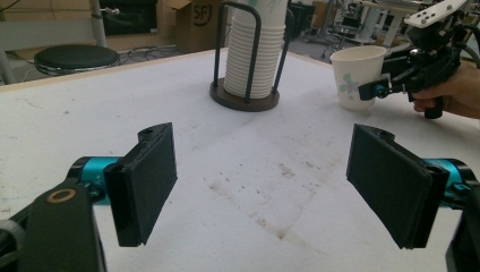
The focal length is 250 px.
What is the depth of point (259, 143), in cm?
28.0
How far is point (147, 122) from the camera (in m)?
0.28
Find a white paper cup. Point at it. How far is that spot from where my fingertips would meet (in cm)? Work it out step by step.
Where the fingertips would meet: pixel (262, 149), depth ≈ 11.2 cm
White paper cup: pixel (357, 61), depth ≈ 34.9 cm
Ahead = object depth − fingertip depth = 34.9 − 11.2 = 23.7 cm
Right of the fingertips ≈ 15.8 cm
Down from the fingertips ≈ -11.1 cm
Straight-line distance = √(ahead² + right² + down²) = √(23.7² + 15.8² + (-11.1)²) = 30.6 cm
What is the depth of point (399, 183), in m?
0.07
